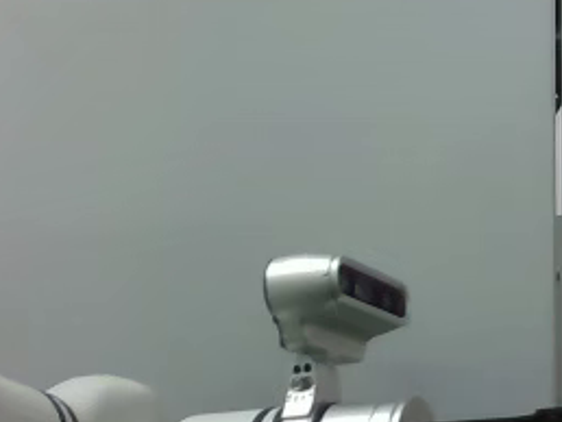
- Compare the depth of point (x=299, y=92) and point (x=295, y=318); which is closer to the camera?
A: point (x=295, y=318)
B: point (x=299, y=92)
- A
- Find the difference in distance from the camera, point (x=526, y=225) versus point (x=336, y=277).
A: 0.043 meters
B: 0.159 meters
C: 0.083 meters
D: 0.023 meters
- B
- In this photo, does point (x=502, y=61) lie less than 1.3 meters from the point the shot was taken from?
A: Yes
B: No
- A
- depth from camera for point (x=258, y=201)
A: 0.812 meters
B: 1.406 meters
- A
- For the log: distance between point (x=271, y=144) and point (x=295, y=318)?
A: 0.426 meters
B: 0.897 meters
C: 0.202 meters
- C
